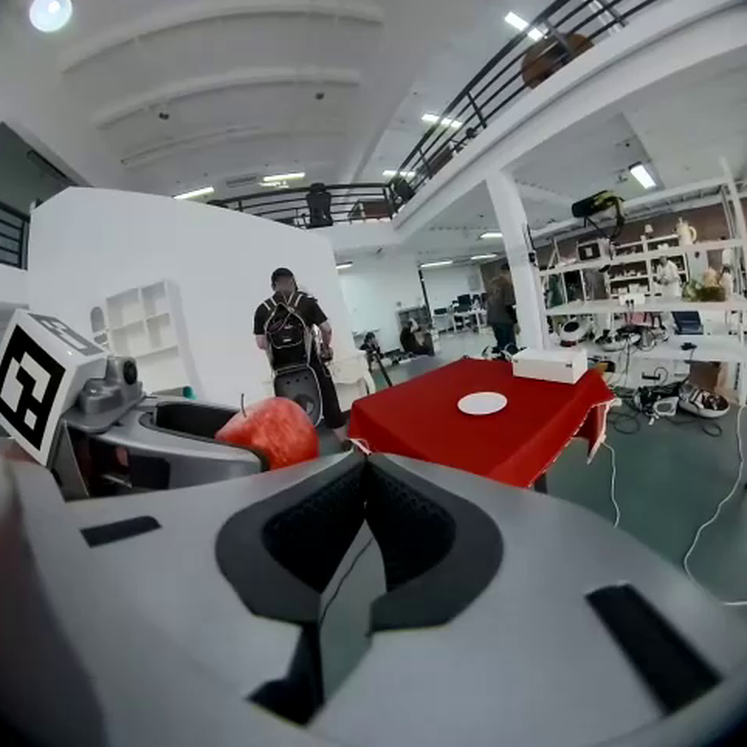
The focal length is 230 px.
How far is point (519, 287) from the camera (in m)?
2.338
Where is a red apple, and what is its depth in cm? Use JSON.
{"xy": [270, 434], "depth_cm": 15.1}
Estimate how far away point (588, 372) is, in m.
0.665
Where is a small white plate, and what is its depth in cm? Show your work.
Location: (482, 405)
Endpoints: (457, 404), (506, 404)
Size in the image = 506 - 457 = 49 px
Real size ≈ 15.2 cm
Distance = focal length · real size / size in the image = 230 · 15.2 / 49 = 71.3 cm
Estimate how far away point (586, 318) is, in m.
2.093
